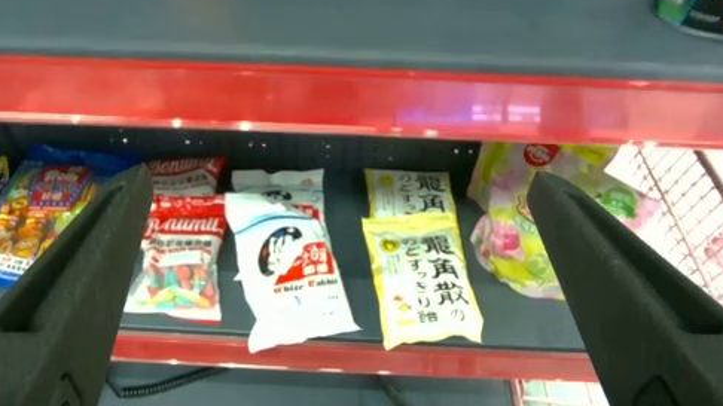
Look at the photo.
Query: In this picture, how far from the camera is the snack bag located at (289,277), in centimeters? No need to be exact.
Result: 56 centimeters
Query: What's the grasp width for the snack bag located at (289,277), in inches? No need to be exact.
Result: 4 inches
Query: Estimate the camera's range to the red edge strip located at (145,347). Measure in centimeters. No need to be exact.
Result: 55 centimeters
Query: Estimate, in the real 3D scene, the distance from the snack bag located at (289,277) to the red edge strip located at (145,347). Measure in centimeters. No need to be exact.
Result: 18 centimeters
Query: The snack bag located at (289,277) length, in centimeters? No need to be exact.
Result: 17 centimeters
